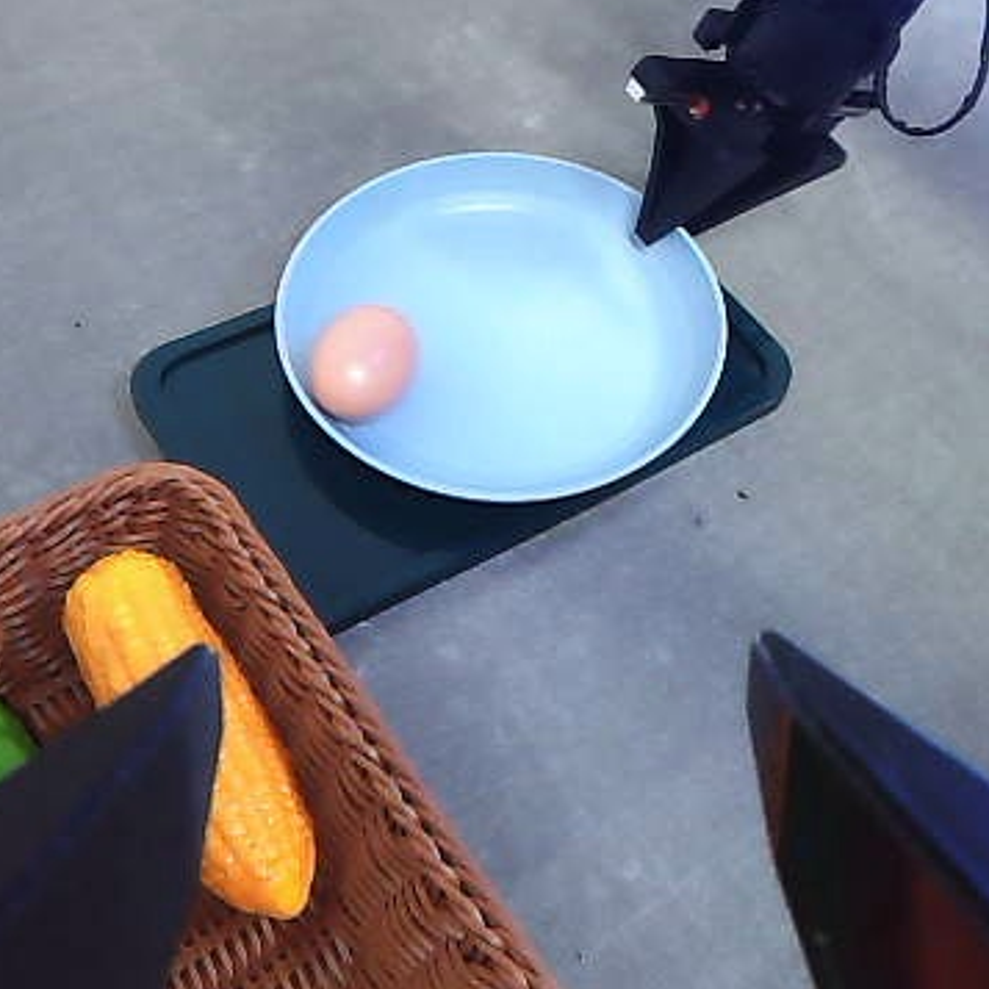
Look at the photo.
**Question:** Which thirds line would the yellow corn cob have to cross the centre of the frame to reach: left or right?
**Answer:** right

**Question:** After a quarter turn clockwise of the image, which of the yellow corn cob or the egg at <367, 355> lies closer to the right edge?
**Answer:** the egg

**Question:** Moving the yellow corn cob the least distance sideways to touch a side border, which border, left or right, would it touch?
**Answer:** left

**Question:** Suppose the image is rotated 180 degrees. Which of the egg at <367, 355> or the yellow corn cob would end up nearer the top edge?
**Answer:** the yellow corn cob

